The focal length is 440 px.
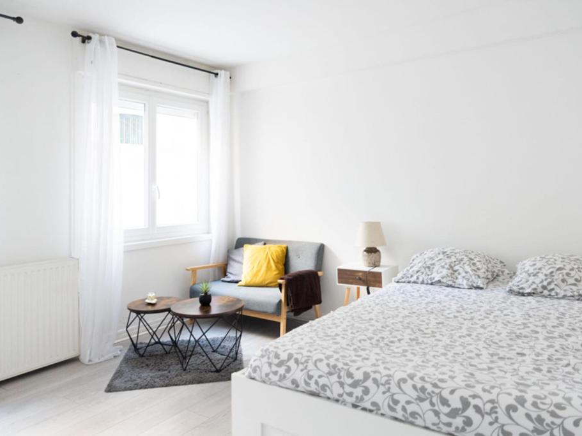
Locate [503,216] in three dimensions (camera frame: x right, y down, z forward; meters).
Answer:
(1.62, -0.01, 3.33)

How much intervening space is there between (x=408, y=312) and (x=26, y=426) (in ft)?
7.29

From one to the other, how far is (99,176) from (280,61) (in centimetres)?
208

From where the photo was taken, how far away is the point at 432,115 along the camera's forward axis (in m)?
3.62

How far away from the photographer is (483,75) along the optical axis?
133 inches

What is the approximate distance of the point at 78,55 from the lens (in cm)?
347

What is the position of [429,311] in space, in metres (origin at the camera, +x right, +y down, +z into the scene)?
(0.78, 0.52, 2.45)

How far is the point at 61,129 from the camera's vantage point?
3405 mm

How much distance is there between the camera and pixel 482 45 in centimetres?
331

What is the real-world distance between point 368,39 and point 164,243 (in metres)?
2.65

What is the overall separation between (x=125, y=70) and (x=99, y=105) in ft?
1.78

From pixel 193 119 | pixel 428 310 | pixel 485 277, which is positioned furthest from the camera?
pixel 193 119

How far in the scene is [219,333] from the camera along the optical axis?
13.2ft

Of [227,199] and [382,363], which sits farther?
[227,199]

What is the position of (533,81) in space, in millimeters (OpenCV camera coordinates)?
(1769, -998, 3189)

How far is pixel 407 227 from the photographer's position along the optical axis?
377 centimetres

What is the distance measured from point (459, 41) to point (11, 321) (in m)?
3.85

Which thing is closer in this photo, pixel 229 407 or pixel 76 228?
pixel 229 407

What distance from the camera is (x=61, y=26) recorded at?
3.39m

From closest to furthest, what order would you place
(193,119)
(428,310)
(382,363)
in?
(382,363) < (428,310) < (193,119)

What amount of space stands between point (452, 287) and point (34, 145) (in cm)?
319

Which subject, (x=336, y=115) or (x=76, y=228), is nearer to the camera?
(x=76, y=228)

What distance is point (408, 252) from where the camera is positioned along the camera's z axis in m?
3.77
